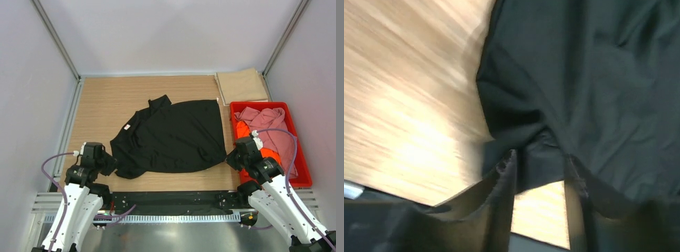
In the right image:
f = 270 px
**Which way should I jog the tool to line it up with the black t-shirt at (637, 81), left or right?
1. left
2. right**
2

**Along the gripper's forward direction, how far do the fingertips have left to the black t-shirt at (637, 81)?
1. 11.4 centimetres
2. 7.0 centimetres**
1

